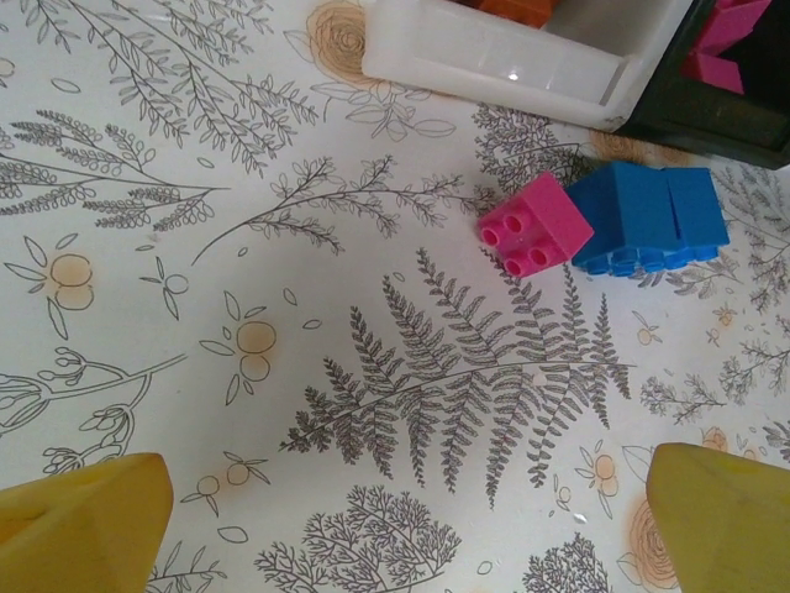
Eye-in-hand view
> Could you tell me the side and height adjustment to line the gripper up with the loose blue bricks near (648, 220)?
The in-plane displacement between the gripper axis and the loose blue bricks near (648, 220) amounts to 10.4 cm to the right and 1.3 cm up.
> Give me the depth of the pink brick near (535, 225).
The scene depth at the pink brick near (535, 225) is 18.2 cm.
> Along the approach vector, what's the offset from the TCP to the loose blue bricks near (648, 220)?
Moving straight along its axis, the tool tip reaches the level of the loose blue bricks near (648, 220) after 12.8 cm.
> Looking at the image, how far left or right of the fingertips is the pink brick near (535, 225)?
Measured left/right from the fingertips, the pink brick near (535, 225) sits 4.9 cm to the right.
